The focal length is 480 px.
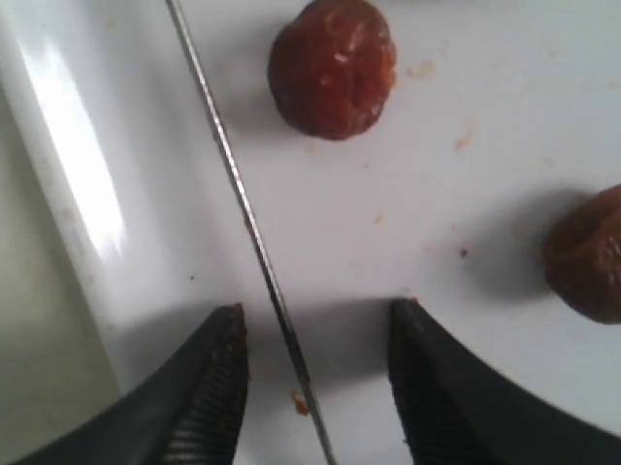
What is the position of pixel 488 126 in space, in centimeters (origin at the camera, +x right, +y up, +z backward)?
(4.0, 1.9, -10.7)

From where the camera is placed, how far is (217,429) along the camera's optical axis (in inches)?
3.59

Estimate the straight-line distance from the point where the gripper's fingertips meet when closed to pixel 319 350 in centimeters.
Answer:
0.7

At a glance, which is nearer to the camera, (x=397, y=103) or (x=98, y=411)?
(x=397, y=103)

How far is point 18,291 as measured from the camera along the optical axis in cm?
12.5

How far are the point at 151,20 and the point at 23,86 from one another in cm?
3.1

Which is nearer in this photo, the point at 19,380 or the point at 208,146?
the point at 208,146

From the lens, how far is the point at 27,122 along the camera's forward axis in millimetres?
108

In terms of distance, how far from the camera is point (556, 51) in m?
0.102

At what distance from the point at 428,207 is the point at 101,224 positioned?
77mm

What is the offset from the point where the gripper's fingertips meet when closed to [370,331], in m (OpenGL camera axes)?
(0.014, 0.001, -0.003)

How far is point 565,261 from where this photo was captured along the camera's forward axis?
106 mm

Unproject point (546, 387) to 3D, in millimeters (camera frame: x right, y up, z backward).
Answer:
(62, -46, -125)

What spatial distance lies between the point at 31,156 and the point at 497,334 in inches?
4.75

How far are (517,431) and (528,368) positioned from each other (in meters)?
0.066

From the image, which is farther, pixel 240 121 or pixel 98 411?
pixel 98 411

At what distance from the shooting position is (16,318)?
0.127 metres

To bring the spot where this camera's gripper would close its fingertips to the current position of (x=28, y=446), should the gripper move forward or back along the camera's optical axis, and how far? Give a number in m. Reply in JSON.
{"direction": "forward", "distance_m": 0.019}

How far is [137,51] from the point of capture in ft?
0.349

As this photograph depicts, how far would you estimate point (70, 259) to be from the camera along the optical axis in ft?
0.393

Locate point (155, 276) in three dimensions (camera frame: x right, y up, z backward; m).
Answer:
(-0.038, -0.017, -0.120)

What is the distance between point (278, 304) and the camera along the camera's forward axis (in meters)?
0.121

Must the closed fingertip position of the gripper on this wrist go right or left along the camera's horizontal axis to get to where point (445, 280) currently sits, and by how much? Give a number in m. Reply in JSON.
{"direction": "right", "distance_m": 0.032}

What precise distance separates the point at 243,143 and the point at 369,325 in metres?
0.056
